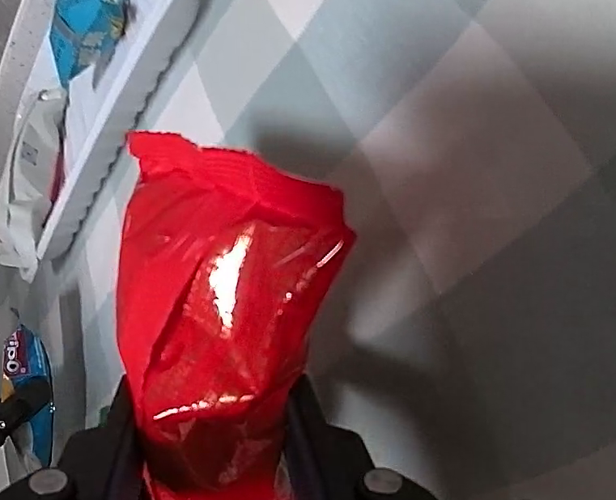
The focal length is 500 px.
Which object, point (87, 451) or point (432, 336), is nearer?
point (87, 451)

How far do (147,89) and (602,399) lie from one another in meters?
0.240

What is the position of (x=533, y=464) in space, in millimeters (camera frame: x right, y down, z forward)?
(56, 50, 103)

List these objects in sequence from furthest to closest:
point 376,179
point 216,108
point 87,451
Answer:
point 216,108
point 376,179
point 87,451

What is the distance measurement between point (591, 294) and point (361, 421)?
0.076 m

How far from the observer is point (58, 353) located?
342mm

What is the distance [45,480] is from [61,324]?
1.000ft

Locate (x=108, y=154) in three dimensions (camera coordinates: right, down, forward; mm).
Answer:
(-112, -56, 265)

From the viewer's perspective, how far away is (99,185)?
0.290m

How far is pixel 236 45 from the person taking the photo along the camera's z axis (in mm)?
196

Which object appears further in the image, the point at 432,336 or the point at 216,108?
the point at 216,108

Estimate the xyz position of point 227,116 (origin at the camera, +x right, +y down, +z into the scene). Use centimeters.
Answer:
(-3.2, -5.5, 19.8)

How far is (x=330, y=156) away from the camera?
15.7 cm

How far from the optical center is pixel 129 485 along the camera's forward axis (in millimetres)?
83

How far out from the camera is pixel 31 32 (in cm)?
34.6

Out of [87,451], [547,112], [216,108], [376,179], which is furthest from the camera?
[216,108]

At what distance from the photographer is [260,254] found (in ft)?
0.310

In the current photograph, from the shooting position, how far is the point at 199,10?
0.719 feet

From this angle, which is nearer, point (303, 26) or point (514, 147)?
point (514, 147)

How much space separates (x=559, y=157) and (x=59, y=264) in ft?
1.151

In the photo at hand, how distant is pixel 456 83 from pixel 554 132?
0.102 ft

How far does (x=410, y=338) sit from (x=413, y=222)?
0.031 m

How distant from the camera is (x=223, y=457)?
0.095m
